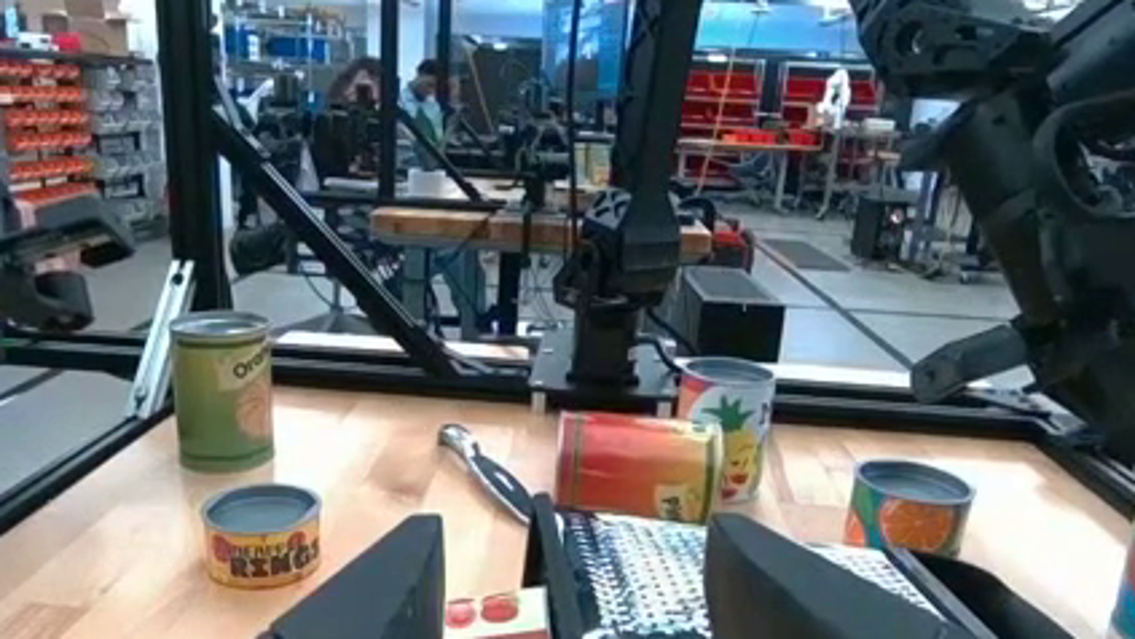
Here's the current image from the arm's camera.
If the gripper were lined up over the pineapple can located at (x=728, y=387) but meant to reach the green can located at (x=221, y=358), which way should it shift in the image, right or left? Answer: Left.
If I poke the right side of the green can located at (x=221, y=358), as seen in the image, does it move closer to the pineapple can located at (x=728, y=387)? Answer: No.
